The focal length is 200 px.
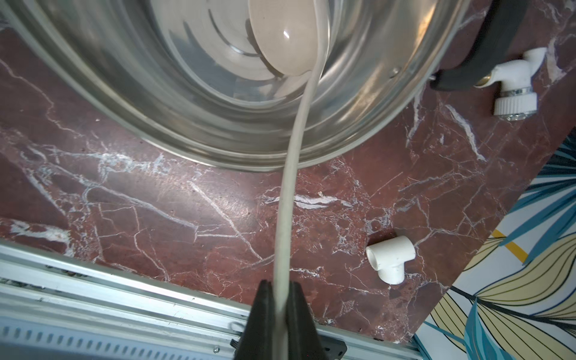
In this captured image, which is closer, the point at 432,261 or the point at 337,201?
the point at 337,201

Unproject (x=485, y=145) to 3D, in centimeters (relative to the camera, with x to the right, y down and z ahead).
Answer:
(31.7, -4.6, 31.5)

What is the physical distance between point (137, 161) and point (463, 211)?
49.4 cm

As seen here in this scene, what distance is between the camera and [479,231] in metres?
0.372

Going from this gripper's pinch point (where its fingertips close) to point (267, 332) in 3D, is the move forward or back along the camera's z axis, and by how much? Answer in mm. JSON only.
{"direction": "back", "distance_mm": 29}

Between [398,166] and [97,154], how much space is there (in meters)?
0.375

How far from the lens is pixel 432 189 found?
320mm

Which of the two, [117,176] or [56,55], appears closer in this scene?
[56,55]

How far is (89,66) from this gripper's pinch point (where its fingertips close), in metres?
0.152

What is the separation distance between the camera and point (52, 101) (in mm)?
195

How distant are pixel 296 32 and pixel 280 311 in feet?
0.634

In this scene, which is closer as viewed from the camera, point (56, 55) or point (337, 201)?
point (56, 55)

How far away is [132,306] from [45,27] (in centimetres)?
30.4

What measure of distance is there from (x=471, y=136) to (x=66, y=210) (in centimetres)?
54.1

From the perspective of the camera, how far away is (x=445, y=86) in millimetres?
140

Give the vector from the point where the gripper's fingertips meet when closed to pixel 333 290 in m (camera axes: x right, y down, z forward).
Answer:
(0.084, 0.129, 0.246)

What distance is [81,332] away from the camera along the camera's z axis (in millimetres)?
269

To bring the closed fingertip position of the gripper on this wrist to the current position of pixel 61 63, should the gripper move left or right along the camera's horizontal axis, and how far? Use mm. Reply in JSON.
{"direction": "left", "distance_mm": 110}

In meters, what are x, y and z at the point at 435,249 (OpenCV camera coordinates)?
(0.274, 0.121, 0.362)

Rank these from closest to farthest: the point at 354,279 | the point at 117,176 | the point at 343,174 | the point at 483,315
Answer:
1. the point at 117,176
2. the point at 343,174
3. the point at 354,279
4. the point at 483,315

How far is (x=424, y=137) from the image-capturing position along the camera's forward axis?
0.289 metres

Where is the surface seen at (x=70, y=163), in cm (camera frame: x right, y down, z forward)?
(-22.4, -1.3, 21.3)

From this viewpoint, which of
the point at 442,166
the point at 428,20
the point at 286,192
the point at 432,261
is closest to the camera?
the point at 286,192

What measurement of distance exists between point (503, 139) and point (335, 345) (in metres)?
0.431

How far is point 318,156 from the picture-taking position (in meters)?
0.138

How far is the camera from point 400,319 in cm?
40.2

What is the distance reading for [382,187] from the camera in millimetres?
299
